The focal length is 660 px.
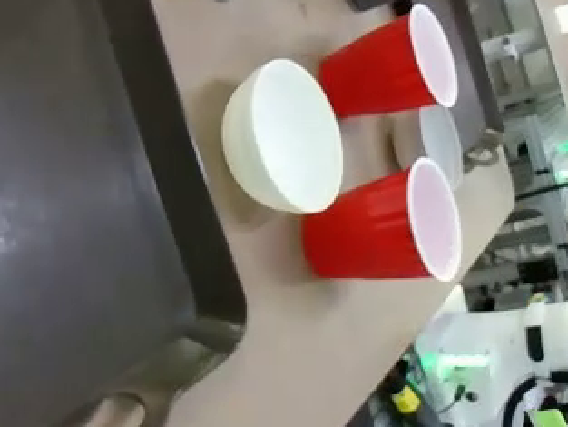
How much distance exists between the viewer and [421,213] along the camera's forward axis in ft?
1.715

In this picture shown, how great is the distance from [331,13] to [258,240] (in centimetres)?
29.1

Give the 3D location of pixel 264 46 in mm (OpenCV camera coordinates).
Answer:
(-18, -140, 541)

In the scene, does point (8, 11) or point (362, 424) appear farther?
point (362, 424)

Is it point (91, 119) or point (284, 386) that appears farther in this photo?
point (284, 386)

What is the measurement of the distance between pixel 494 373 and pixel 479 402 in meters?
0.069

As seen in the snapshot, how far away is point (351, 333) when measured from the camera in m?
0.571

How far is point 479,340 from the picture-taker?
101.1cm

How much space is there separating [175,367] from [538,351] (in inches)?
30.19

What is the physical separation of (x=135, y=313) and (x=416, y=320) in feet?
1.295

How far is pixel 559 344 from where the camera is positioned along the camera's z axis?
94.5cm

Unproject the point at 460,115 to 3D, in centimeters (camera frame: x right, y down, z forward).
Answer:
(26.4, -14.7, 95.6)

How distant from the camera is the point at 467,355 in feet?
3.294

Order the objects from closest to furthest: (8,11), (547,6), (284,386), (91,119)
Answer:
(8,11)
(91,119)
(284,386)
(547,6)

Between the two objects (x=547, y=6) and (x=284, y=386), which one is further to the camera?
(x=547, y=6)

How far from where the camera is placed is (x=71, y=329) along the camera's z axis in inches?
12.99

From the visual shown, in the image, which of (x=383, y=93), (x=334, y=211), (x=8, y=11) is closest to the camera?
(x=8, y=11)

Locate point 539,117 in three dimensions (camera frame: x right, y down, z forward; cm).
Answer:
(105.3, -39.4, 255.6)

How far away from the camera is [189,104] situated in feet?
1.472

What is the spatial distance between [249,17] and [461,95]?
548mm

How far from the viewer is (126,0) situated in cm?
38.7

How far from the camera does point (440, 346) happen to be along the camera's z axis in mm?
1035

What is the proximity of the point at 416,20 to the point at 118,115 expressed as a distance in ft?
0.987
